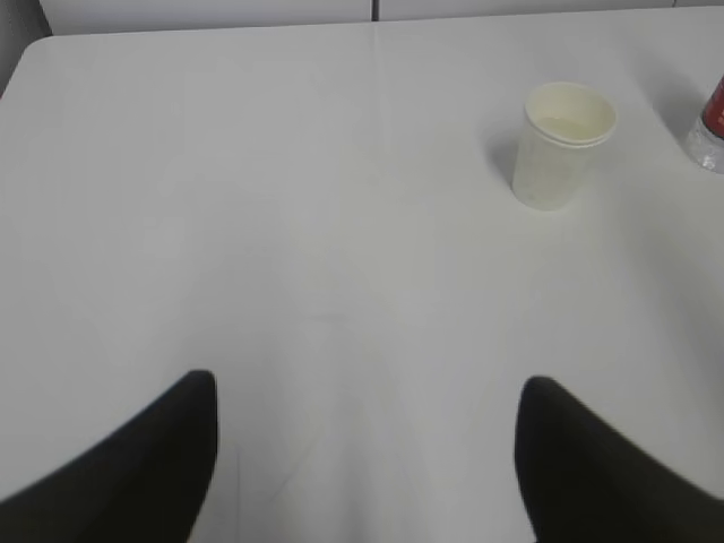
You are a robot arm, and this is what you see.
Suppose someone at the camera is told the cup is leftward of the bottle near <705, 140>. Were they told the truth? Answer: Yes.
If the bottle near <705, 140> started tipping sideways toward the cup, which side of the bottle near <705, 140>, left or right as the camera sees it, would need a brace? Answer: Left.
